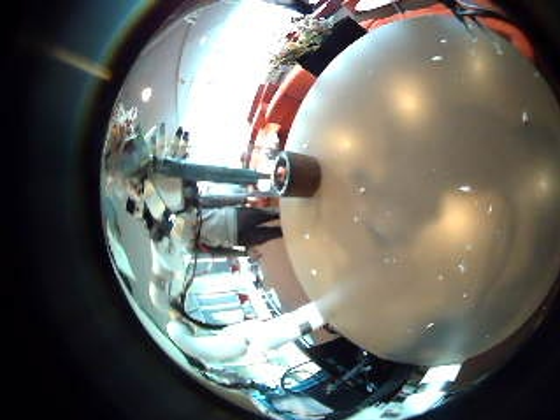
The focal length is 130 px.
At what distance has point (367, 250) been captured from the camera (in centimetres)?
19.9

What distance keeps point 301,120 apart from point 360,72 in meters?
0.268

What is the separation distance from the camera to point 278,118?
4.631 ft

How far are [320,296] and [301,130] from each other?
0.534m

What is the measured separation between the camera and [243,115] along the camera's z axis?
13.974 feet

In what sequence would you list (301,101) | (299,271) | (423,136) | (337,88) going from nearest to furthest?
1. (423,136)
2. (337,88)
3. (299,271)
4. (301,101)

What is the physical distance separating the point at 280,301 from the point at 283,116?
3806 millimetres

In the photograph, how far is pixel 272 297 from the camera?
3642 millimetres

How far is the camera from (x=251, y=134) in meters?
3.825

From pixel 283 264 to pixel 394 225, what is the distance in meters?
2.639

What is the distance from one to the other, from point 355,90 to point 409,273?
1.268 feet

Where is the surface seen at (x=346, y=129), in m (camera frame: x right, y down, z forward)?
(0.131, -0.174, 0.222)

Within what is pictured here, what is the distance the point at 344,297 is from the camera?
0.857 ft

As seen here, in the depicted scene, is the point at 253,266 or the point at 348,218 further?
the point at 253,266

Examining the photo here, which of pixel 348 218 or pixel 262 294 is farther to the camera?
pixel 262 294

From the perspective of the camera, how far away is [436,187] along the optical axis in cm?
8.3

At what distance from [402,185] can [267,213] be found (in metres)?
1.213

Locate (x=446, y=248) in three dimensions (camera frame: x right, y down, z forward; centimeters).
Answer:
(19.6, 6.7, 7.5)

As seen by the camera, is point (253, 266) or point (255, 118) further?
point (253, 266)

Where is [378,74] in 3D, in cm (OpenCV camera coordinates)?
(16.6, -27.5, 12.3)

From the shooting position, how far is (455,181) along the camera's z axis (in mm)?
57

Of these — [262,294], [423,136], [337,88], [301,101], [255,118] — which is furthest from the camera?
[262,294]

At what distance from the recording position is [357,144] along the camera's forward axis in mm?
201
